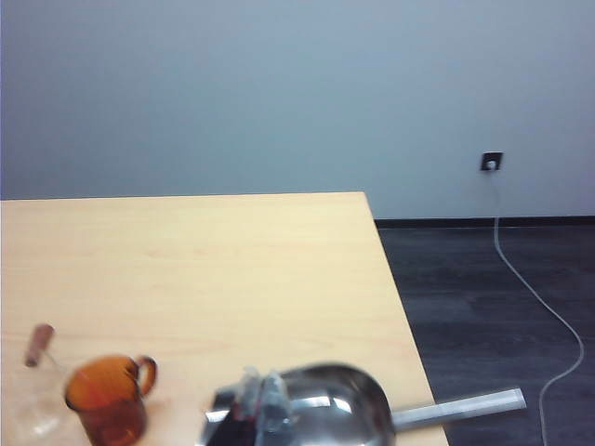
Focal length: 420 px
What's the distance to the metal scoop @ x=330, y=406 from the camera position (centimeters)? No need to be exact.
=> 37 cm.
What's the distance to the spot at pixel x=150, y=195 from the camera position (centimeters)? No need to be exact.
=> 193 cm.
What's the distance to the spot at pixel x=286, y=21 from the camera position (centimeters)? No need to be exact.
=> 158 cm.
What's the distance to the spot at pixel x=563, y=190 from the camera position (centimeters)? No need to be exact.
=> 204 cm.
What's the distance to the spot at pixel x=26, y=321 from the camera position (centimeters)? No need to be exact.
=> 50 cm.
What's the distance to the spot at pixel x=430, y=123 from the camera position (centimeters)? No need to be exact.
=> 183 cm.
